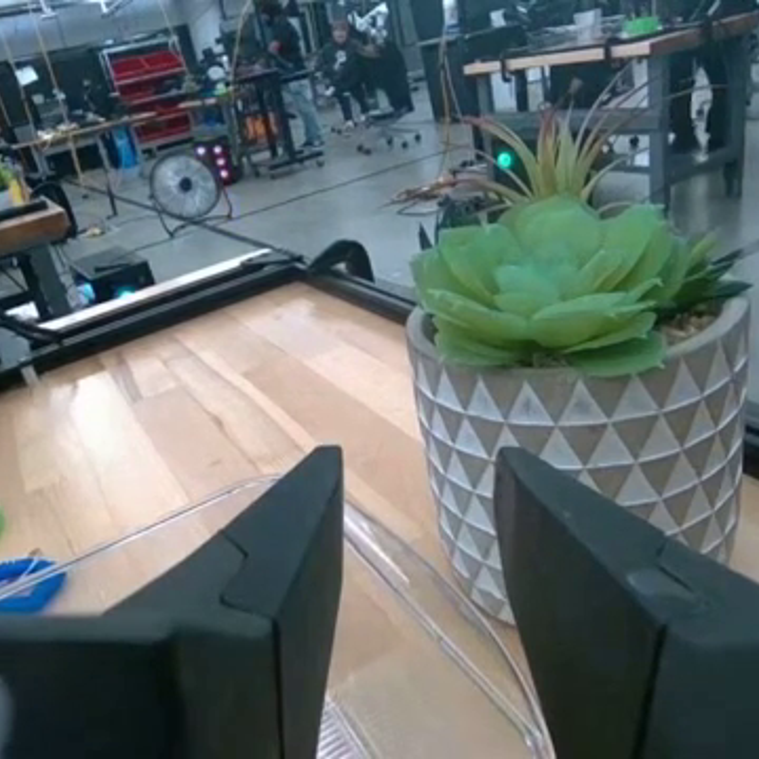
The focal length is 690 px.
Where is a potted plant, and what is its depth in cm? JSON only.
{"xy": [576, 327], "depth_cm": 21.1}
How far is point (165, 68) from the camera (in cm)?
408.8
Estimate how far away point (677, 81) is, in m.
3.173
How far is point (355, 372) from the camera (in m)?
0.560
